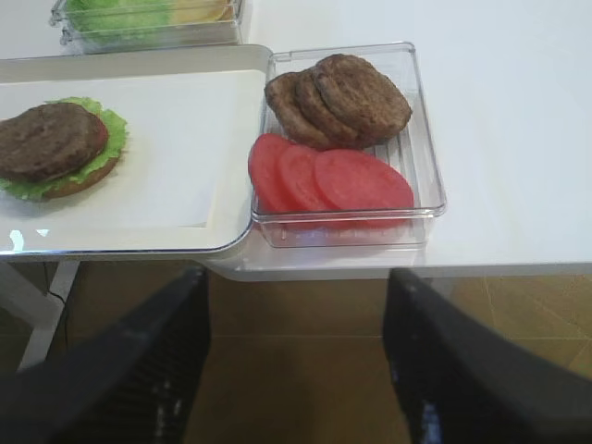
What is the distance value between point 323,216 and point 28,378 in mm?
247

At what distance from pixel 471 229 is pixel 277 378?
92.1cm

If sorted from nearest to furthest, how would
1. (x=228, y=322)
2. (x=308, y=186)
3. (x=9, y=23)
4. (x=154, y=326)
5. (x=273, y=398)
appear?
(x=154, y=326), (x=308, y=186), (x=9, y=23), (x=273, y=398), (x=228, y=322)

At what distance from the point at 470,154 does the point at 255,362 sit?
94.0cm

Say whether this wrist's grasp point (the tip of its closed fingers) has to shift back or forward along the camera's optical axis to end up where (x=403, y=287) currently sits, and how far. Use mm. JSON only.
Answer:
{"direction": "back", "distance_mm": 18}

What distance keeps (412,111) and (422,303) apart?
1.070 ft

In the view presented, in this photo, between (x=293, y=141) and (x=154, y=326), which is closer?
(x=154, y=326)

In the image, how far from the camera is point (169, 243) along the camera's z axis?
14.02 inches

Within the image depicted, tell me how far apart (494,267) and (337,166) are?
0.135 meters

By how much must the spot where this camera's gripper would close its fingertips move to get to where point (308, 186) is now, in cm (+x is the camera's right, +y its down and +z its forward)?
(0.8, -4.1, 20.3)

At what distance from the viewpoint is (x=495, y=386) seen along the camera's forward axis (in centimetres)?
6.4

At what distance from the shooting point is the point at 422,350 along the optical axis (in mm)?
92

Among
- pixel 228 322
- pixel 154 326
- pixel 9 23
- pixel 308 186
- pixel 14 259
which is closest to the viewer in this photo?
pixel 154 326

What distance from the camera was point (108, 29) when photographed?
479 millimetres

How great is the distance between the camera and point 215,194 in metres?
0.385

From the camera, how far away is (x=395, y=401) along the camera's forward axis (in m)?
1.079

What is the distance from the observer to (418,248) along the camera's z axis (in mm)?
335

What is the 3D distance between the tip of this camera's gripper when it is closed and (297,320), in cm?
114.0

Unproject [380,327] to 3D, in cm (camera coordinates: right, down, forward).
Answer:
(21.5, 31.4, 118.9)

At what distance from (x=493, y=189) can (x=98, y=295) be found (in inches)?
47.19

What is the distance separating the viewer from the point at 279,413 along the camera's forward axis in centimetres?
109.3

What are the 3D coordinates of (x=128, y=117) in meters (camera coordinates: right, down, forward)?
(-0.173, -0.093, 0.460)

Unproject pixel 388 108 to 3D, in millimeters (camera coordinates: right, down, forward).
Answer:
(75, -84, 380)

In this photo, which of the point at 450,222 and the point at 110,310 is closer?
the point at 450,222

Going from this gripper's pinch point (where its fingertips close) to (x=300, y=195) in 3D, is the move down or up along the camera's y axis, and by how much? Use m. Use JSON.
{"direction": "up", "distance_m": 0.034}

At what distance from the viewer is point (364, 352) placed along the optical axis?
1.156 m

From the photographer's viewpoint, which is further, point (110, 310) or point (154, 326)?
point (110, 310)
